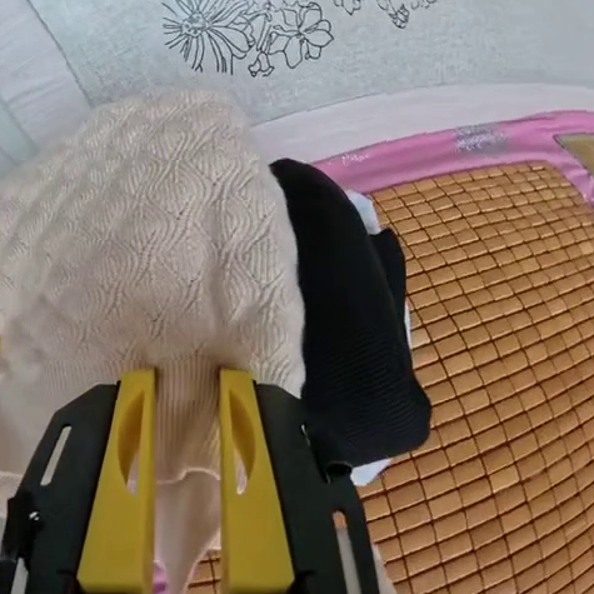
<question>What distance is pixel (303, 497) from the camera at, in inches?</question>
<answer>3</answer>
<question>depth from camera for pixel (281, 482)
Measure in inches.</question>
<answer>3</answer>
<question>Given 14 in, is pixel (369, 155) nearer the camera than that? Return a boolean.</question>
<answer>false</answer>
<question>If I'm looking through this camera, how far away is pixel (419, 155), in inches?</question>
<answer>24</answer>
